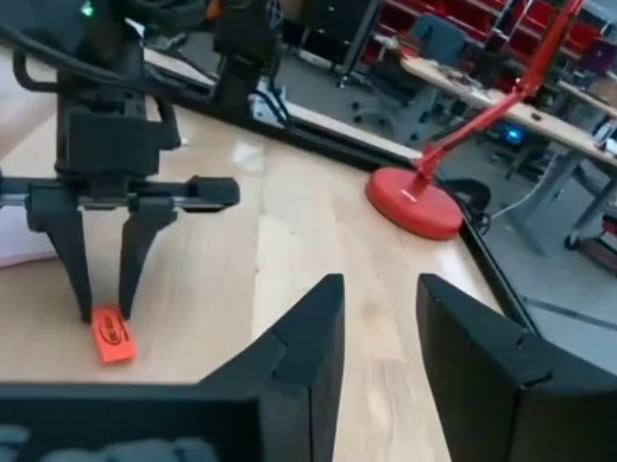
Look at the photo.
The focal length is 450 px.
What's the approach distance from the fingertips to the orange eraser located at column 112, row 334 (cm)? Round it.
15
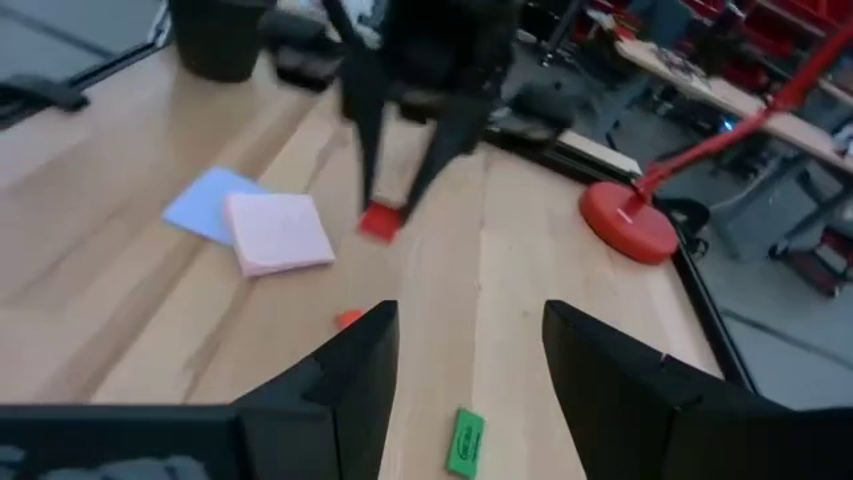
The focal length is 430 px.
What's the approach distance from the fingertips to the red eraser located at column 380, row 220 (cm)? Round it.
12
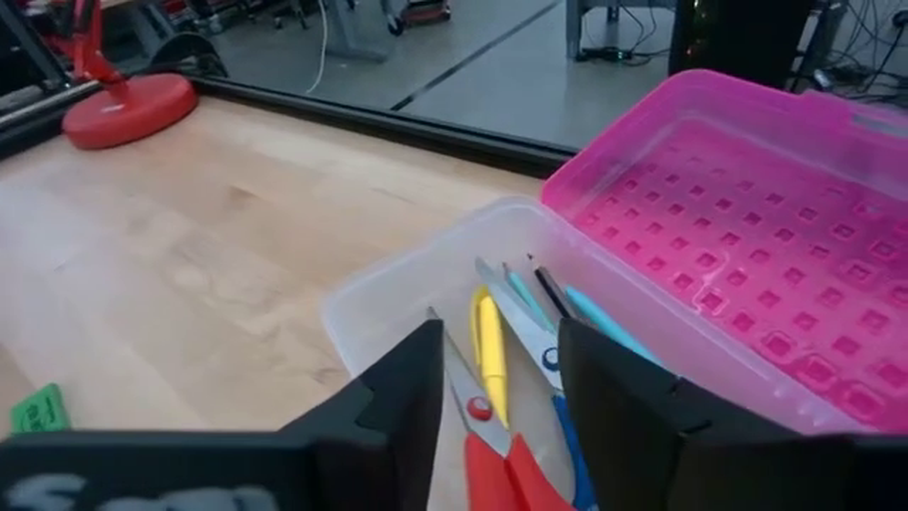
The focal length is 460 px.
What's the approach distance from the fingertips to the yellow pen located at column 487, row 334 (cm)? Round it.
10
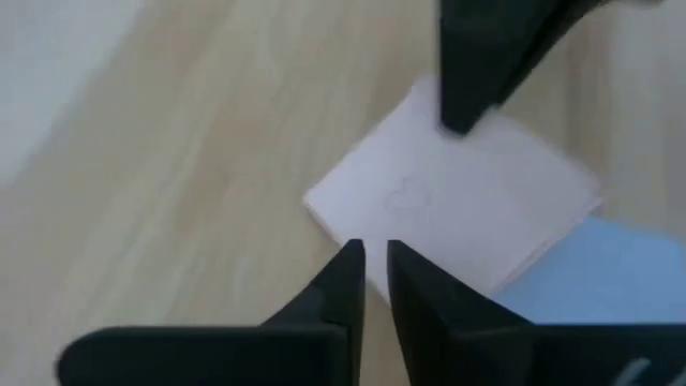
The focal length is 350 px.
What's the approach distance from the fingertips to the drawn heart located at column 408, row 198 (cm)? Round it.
2
